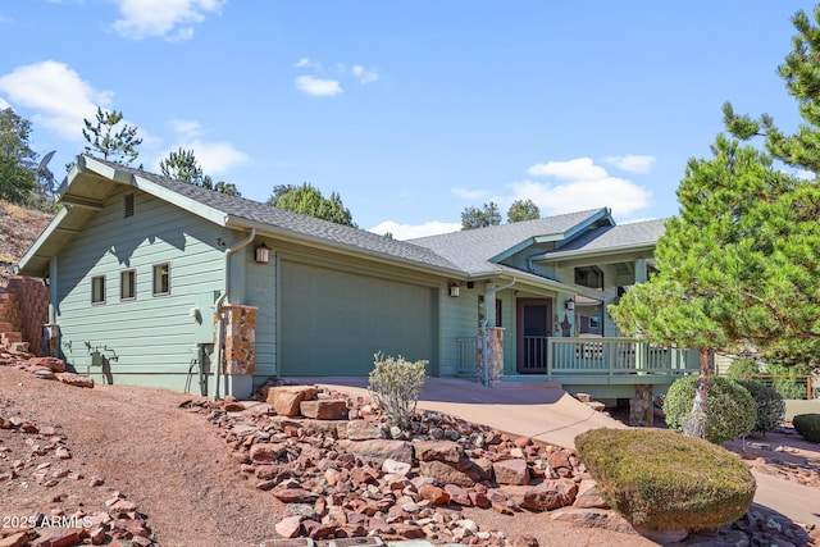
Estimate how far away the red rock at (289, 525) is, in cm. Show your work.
Edges: (274, 526), (301, 526)
Real size ≈ 22.3 cm
Size in pixels = 301 - 274 = 27 px
Focal length ≈ 650 px
Distance = focal length × real size / size in pixels = 650 × 22.3 / 27 = 536.9 cm
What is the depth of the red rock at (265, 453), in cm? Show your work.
Edges: (248, 453), (286, 453)
Real size ≈ 39.0 cm
Size in pixels = 286 - 248 = 38 px
Distance = focal length × real size / size in pixels = 650 × 39.0 / 38 = 667.1 cm
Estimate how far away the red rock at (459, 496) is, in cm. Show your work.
Edges: (444, 486), (472, 505)
Real size ≈ 34.5 cm
Size in pixels = √((472 - 444)² + (505 - 486)²) = 34 px
Distance = focal length × real size / size in pixels = 650 × 34.5 / 34 = 659.6 cm
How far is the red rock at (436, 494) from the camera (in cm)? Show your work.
Edges: (419, 490), (450, 500)
Real size ≈ 32.1 cm
Size in pixels = √((450 - 419)² + (500 - 490)²) = 33 px
Distance = focal length × real size / size in pixels = 650 × 32.1 / 33 = 632.3 cm
